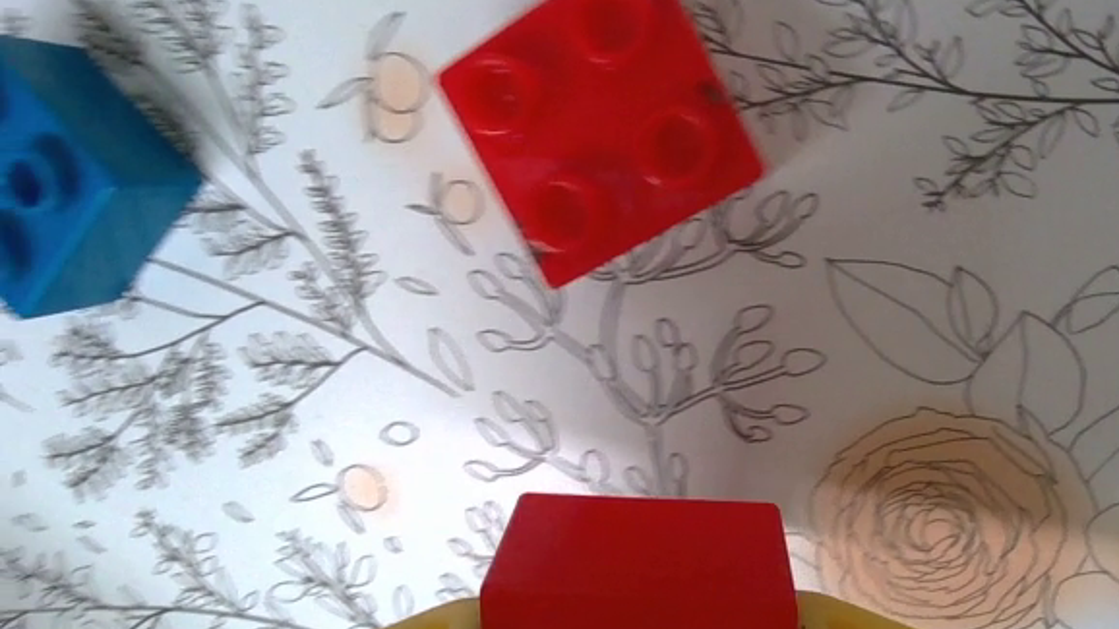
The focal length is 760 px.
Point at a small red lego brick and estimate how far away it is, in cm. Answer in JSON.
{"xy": [639, 610], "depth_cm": 7.5}
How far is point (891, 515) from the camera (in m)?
0.12
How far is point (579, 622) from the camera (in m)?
0.07
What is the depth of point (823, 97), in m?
0.10
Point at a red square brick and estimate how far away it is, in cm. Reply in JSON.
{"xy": [601, 107], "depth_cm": 9.0}
